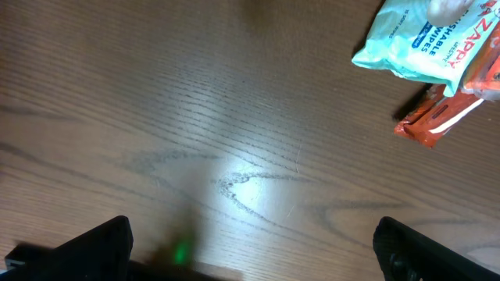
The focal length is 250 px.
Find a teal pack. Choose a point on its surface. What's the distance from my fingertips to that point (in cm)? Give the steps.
Where the fingertips would meet: at (250, 230), depth ≈ 9.5 cm
Teal pack: at (426, 51), depth ≈ 18.4 cm
Ahead = object depth − fingertip depth = 18.4 − 9.5 = 8.9 cm
Right of the fingertips ≈ 12.8 cm
Down from the fingertips ≈ -9.9 cm
Total distance = √(ahead² + right² + down²) = √(8.9² + 12.8² + (-9.9)²) = 18.5 cm
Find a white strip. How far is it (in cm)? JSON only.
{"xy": [457, 117], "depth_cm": 21.5}
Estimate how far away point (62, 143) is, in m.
0.262
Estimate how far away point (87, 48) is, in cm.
22.0
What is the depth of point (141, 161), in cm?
26.9
